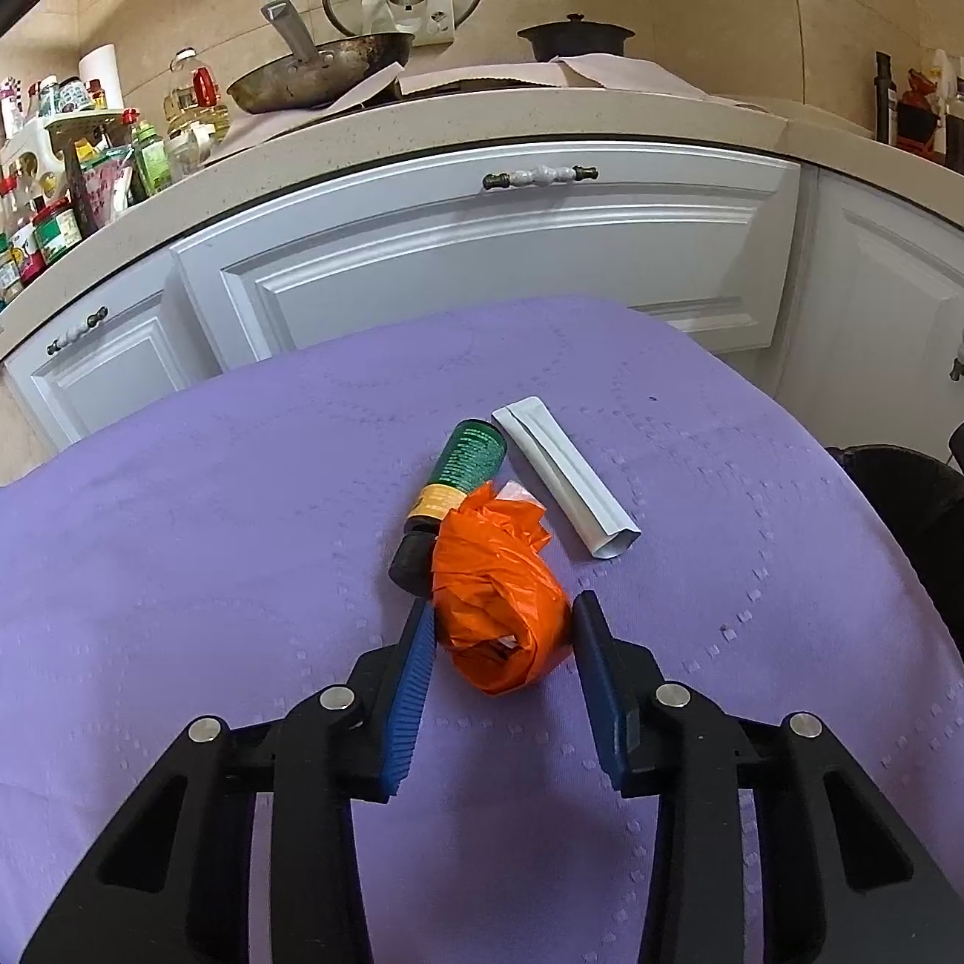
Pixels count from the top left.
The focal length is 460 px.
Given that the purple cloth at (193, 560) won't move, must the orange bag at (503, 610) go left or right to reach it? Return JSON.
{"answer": "left"}
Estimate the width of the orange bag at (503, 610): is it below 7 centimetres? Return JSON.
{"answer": true}
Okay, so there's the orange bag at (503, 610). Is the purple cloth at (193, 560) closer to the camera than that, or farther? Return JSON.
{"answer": "farther"}
